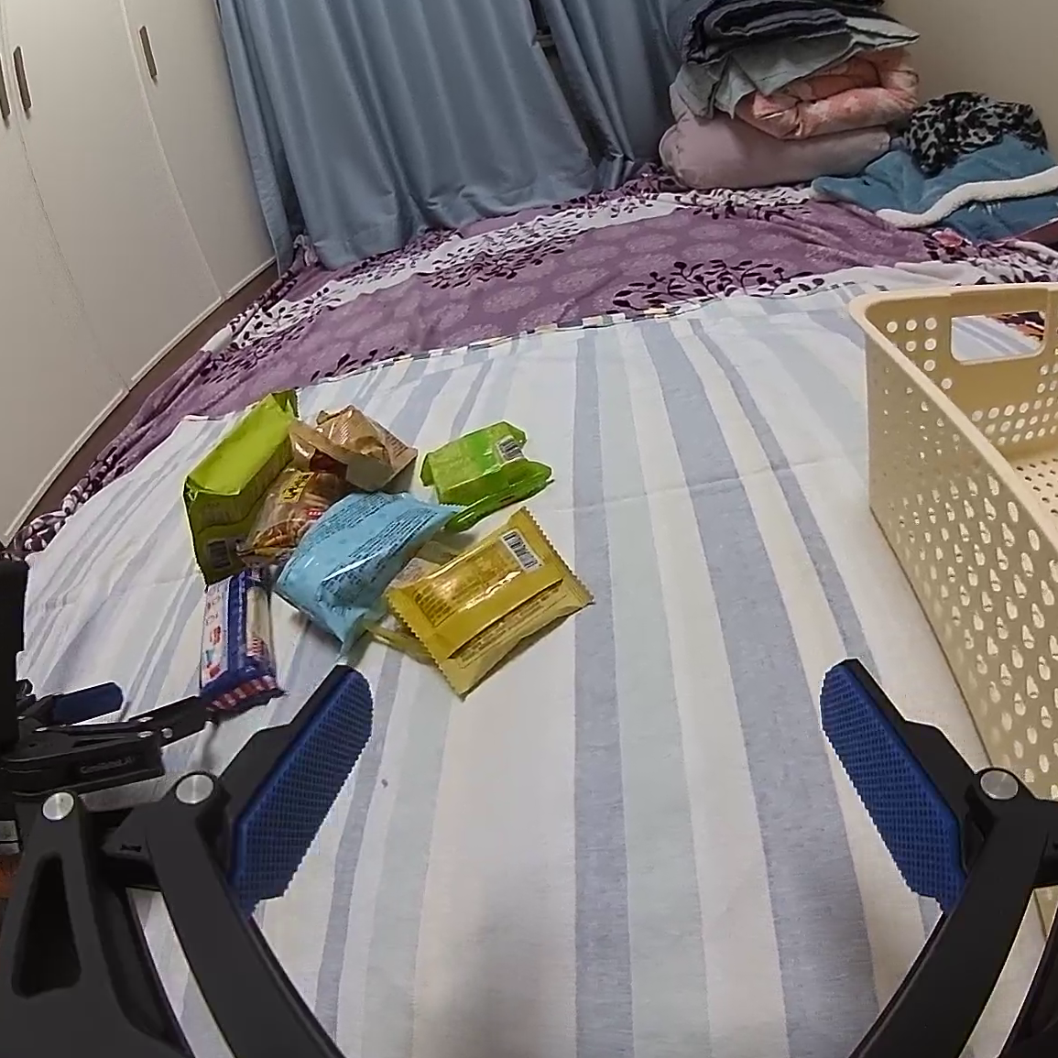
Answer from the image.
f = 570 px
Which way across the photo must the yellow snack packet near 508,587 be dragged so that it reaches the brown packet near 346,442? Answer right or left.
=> left
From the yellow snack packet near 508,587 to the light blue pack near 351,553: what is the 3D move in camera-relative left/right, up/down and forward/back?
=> 0.088 meters to the left, 0.012 meters up and 0.024 meters forward
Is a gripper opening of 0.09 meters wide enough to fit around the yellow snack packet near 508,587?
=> yes
